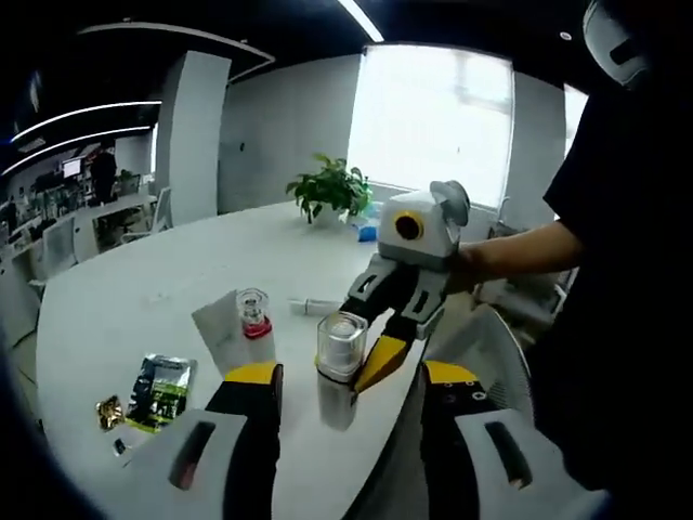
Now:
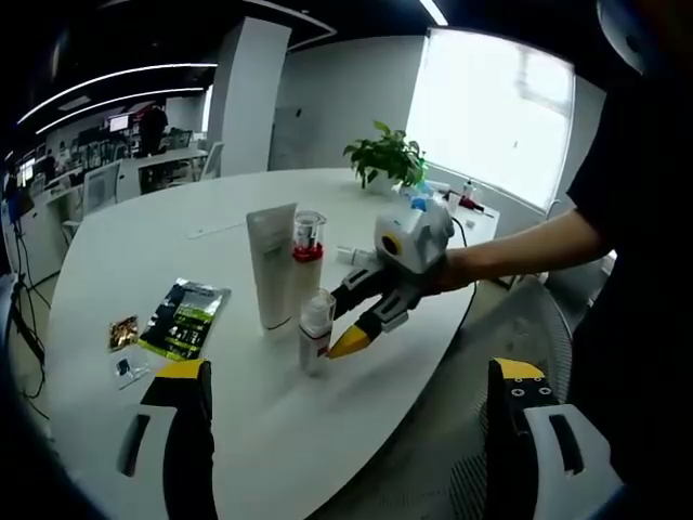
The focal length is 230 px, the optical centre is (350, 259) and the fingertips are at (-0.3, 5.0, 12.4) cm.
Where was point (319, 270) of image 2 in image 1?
[272, 341]
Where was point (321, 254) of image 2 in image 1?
[269, 328]
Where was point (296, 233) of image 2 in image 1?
[242, 314]
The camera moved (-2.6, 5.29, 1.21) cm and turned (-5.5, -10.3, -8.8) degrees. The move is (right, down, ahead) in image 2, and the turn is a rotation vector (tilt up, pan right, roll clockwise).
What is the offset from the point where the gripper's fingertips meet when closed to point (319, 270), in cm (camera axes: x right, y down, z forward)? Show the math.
Same point in image 1: (272, 341)
Lens distortion: too large to triangulate
Depth by eye ≈ 28.9 cm
Right of the camera = (x - centre x) * depth / focal length = (319 - 350) * 28.9 / 230 = -3.9 cm
Down from the camera = (y - centre y) * depth / focal length = (270 - 259) * 28.9 / 230 = 1.4 cm
Offset = (right, down, depth) - fingertips = (-3.9, 1.4, 28.9) - (-0.3, 5.0, 12.4) = (-3.6, -3.6, 16.5) cm
Between the fingers? no
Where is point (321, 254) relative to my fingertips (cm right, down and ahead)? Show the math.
Same point in image 1: (269, 328)
Lens distortion: too large to triangulate
Depth by eye ≈ 27.5 cm
Right of the camera ≈ -3.6 cm
Down from the camera ≈ -0.7 cm
Offset = (right, down, depth) - fingertips = (-3.6, -0.7, 27.5) - (-0.3, 5.0, 12.4) = (-3.3, -5.7, 15.1) cm
Between the fingers? no
